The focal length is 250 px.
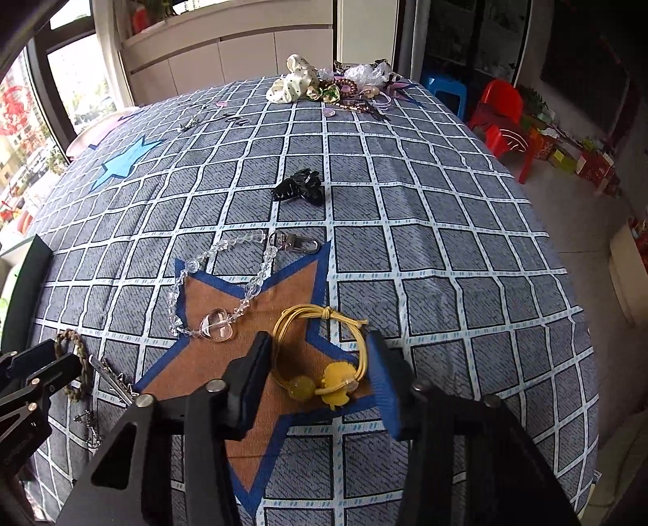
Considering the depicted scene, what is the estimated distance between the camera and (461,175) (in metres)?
0.209

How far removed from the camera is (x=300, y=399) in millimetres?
111

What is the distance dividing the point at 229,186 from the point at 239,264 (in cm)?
8.3

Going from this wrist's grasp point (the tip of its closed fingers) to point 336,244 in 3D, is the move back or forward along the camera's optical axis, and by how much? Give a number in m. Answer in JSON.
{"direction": "forward", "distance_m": 0.030}

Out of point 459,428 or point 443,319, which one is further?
point 443,319

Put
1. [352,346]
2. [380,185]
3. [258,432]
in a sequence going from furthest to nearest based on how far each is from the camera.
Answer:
[380,185]
[352,346]
[258,432]

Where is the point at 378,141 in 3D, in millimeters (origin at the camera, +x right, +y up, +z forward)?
(65, 142, 229)

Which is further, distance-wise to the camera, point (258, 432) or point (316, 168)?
point (316, 168)

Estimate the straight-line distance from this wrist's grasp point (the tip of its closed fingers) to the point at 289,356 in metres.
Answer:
0.017

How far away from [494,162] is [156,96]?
5.215 feet

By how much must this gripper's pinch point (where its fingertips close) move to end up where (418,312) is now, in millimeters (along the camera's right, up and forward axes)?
(57, 16, 5)

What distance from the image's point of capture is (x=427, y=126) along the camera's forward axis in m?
0.267

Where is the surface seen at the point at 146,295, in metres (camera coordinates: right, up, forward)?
(-0.117, -0.013, 0.142)

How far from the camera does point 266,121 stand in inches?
10.23

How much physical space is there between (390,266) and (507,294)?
0.301ft

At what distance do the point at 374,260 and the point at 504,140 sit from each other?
1419 millimetres

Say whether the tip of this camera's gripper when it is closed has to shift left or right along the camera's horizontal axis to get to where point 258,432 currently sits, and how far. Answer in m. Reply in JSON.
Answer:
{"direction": "left", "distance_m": 0.030}

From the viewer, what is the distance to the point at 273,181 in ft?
0.639

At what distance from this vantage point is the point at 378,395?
0.289ft

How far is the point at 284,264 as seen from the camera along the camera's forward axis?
0.499ft

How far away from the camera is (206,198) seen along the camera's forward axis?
18.7cm

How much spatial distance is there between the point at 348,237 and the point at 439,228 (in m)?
0.072

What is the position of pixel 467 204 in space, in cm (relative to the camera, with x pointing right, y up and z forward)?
(13.3, 6.4, 18.6)

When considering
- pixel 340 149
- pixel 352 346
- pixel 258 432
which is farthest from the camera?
pixel 340 149

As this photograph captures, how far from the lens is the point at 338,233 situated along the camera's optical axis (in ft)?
0.540

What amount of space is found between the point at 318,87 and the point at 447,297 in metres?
0.327

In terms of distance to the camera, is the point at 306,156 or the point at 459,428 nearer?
the point at 459,428
